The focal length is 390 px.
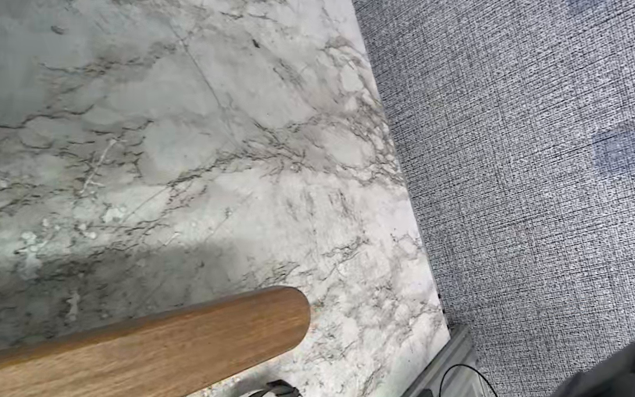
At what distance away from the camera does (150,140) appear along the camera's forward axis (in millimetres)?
372

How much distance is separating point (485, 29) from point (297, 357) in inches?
22.05

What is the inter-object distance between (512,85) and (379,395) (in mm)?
502

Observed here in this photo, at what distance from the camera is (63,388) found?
0.681 feet

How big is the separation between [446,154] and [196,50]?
43.6 cm

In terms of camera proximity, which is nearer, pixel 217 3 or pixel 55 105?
pixel 55 105

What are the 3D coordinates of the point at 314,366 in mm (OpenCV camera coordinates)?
(-2, 172, 419)

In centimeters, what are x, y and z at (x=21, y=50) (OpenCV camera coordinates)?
(-18.5, -8.6, 33.0)

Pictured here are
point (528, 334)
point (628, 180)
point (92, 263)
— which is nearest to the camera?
point (92, 263)

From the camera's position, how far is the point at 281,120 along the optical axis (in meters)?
0.494

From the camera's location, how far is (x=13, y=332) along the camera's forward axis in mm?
274

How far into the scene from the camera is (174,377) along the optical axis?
24.4 centimetres

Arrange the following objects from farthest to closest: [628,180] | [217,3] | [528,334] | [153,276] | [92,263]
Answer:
[528,334], [628,180], [217,3], [153,276], [92,263]

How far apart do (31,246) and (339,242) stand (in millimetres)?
293

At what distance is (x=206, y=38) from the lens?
44.8cm

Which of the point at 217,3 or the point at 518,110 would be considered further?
the point at 518,110

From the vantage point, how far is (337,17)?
2.120 ft

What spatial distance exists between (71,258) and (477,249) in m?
0.589

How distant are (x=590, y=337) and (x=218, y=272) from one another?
60.8 centimetres

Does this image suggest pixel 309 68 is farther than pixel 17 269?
Yes

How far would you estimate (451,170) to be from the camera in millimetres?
695

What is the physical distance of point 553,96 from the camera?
1.894ft

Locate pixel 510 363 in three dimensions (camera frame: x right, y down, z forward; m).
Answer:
(0.369, 0.297, 0.659)
